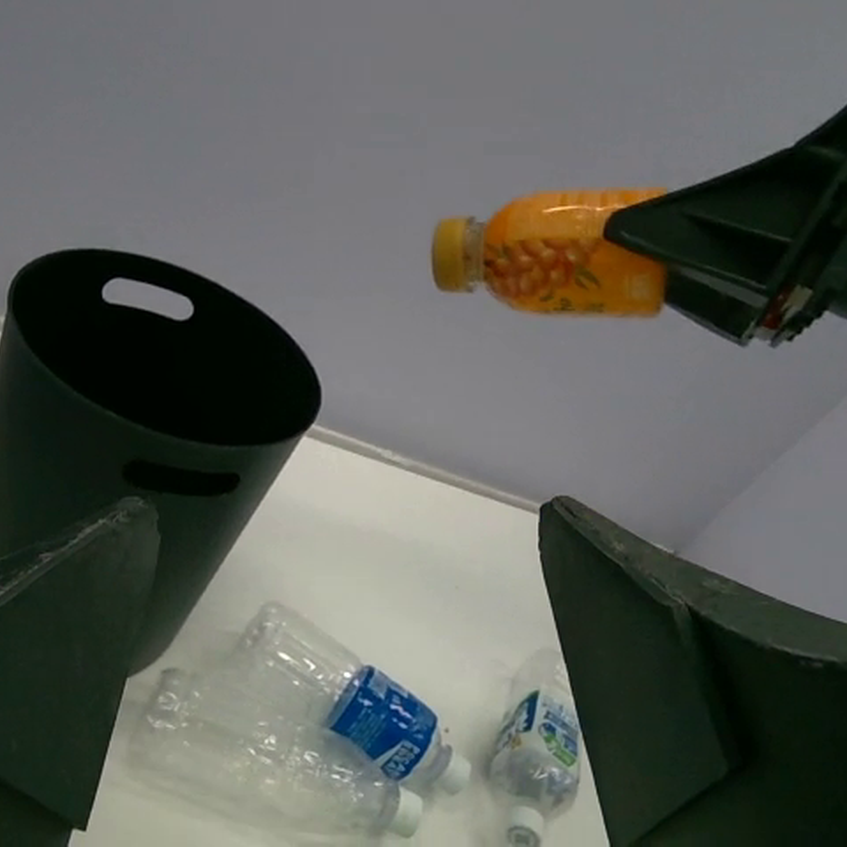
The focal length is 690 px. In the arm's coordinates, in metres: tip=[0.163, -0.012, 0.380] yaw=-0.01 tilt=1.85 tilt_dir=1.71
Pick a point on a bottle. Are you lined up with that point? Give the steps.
Bottle: pixel (540, 254)
Going straight down, the gripper lands: below the picture
Offset right in the picture ~ 0.081 m
Offset up in the picture ~ 0.204 m
Picture right, in the arm's axes = (cos(yaw), sin(yaw)) = (cos(-0.01), sin(-0.01)) = (1.000, -0.010)
Picture up, in the arm's axes = (-sin(yaw), cos(yaw)) = (0.010, 1.000)
Move = offset right * picture right + offset up * picture up = 0.081 * (1.000, -0.010) + 0.204 * (0.010, 1.000) = (0.083, 0.203) m
Goal = tip + move = (0.163, -0.012) + (0.083, 0.203) = (0.246, 0.191) m
Length of the move = sqrt(0.083**2 + 0.203**2) = 0.219 m
Lined up (within 0.02 m)? 0.219 >= 0.02, so no
